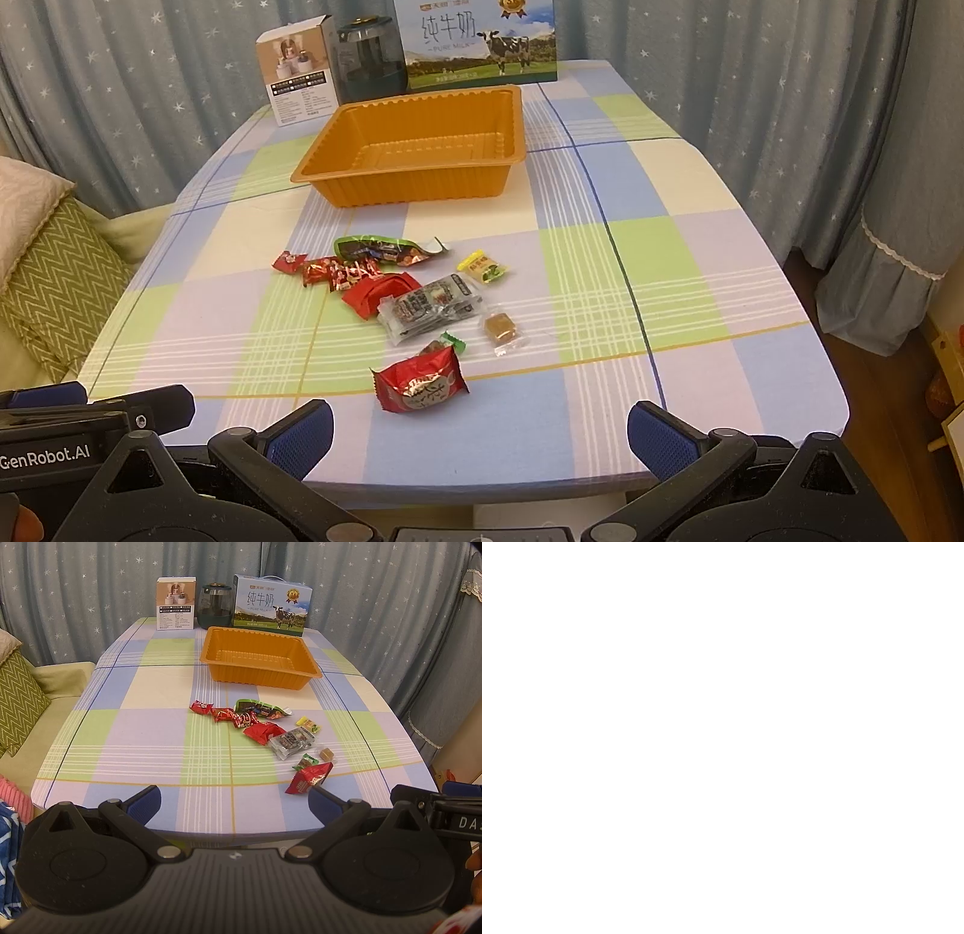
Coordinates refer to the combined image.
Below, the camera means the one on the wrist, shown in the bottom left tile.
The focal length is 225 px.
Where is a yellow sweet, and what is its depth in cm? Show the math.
Location: (308, 724)
Endpoints: (298, 719), (319, 729)
Size in pixels = √((319 - 298)² + (729 - 719)²) = 23 px
Actual size ≈ 4.7 cm
Distance from the camera = focal length × actual size / size in pixels = 225 × 4.7 / 23 = 46.0 cm
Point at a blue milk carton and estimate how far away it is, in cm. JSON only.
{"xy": [272, 602], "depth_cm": 69.7}
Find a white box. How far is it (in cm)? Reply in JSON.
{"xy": [175, 603], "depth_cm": 66.1}
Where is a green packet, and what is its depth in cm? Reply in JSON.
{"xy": [260, 707], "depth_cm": 42.5}
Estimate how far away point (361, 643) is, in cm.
109.7
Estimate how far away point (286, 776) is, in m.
0.351
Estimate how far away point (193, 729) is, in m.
0.402
